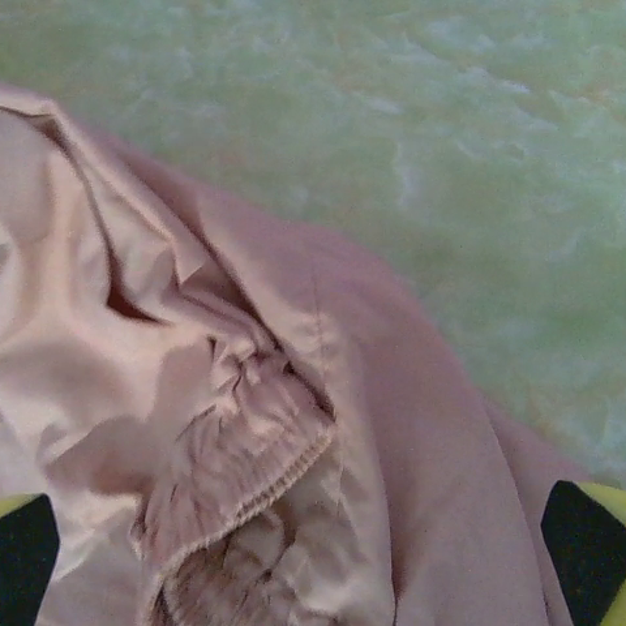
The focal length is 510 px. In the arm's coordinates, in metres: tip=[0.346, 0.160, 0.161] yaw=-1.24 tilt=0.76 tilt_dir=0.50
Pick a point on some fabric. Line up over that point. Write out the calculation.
Fabric: at (257, 440)
Where the gripper would land: (342, 494)
Offset right in the image ≈ -0.028 m
Offset up in the image ≈ 0.019 m
Image right, in the arm's axes = (cos(yaw), sin(yaw)) = (cos(-1.24), sin(-1.24)) = (0.325, -0.946)
Image up, in the arm's axes = (-sin(yaw), cos(yaw)) = (0.946, 0.325)
Move = offset right × image right + offset up × image up = -0.028 × (0.325, -0.946) + 0.019 × (0.946, 0.325) = (0.009, 0.033) m
Goal = tip + move = (0.346, 0.160) + (0.009, 0.033) = (0.355, 0.193) m
Length of the move = √(0.009² + 0.033²) = 0.034 m
Lined up to begin with (within 0.02 m)? 0.034 ≥ 0.02, so no
